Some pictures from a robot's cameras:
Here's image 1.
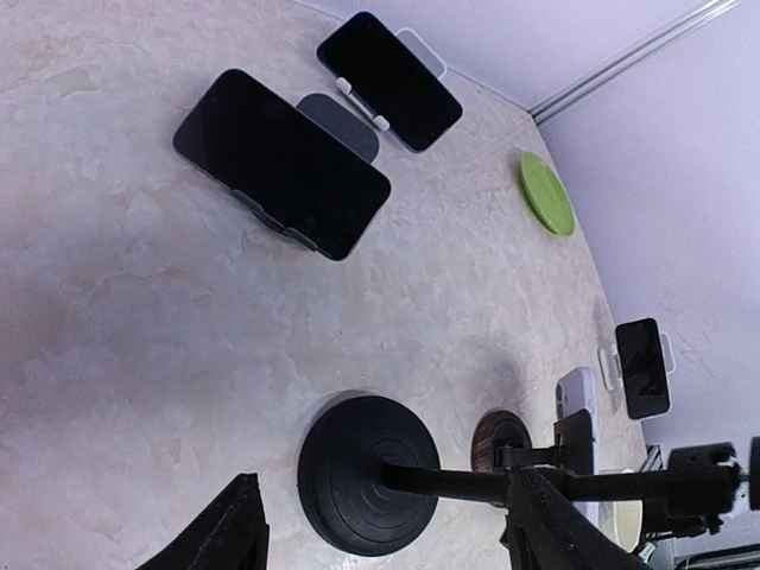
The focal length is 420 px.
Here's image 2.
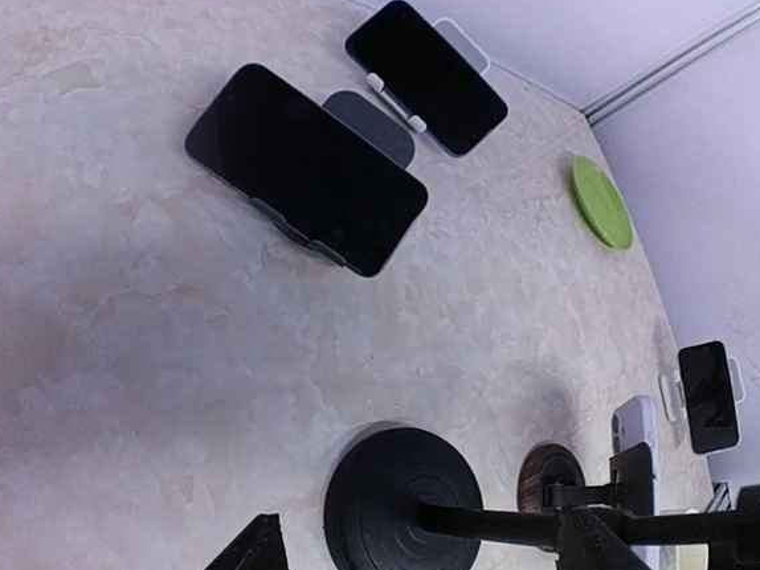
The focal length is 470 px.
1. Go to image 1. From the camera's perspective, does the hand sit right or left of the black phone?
right
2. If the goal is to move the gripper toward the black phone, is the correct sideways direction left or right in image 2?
left
